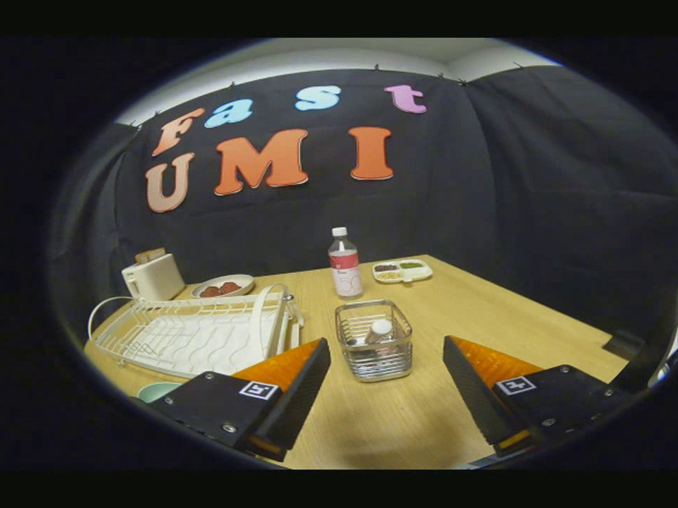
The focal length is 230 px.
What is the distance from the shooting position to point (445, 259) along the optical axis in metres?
0.834

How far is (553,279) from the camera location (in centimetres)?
55.7

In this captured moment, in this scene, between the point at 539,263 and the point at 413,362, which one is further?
the point at 539,263

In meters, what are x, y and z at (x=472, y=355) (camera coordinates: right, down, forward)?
(0.069, 0.062, 0.097)

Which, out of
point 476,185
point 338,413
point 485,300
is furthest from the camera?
point 476,185

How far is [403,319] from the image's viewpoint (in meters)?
0.234

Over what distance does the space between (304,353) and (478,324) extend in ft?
1.020

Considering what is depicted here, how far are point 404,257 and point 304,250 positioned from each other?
1.199 feet

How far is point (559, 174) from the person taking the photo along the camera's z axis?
1.527 feet

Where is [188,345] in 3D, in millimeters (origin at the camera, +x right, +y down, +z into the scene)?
(-279, 178, 319)

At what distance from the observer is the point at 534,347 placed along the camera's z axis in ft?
0.668

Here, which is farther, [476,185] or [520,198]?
[476,185]

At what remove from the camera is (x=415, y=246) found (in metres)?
0.827

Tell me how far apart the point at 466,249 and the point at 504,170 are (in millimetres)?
414

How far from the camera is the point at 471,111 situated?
686 mm

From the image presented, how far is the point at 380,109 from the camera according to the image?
70.8 centimetres

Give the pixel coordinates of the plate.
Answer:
(223, 287)

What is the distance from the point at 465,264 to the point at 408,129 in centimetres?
65.8

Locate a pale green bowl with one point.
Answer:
[157,390]
